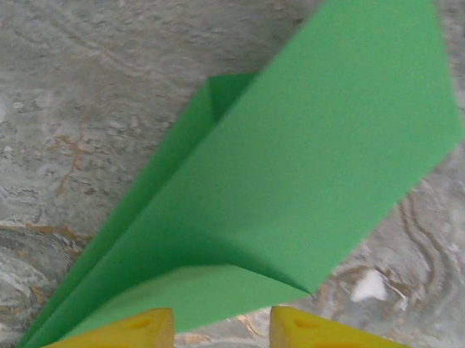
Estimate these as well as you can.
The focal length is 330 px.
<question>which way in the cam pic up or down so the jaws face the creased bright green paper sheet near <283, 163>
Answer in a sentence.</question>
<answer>Shift up, then it points at the creased bright green paper sheet near <283, 163>.</answer>
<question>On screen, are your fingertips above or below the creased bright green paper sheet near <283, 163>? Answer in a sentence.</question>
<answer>The fingertips appear below the creased bright green paper sheet near <283, 163> in the camera image.</answer>
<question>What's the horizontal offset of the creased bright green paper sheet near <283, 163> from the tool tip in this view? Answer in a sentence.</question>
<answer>I'd say 0.023 m to the right.</answer>
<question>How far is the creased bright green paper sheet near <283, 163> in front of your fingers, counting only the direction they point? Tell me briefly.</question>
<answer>The creased bright green paper sheet near <283, 163>: 0.045 m.</answer>
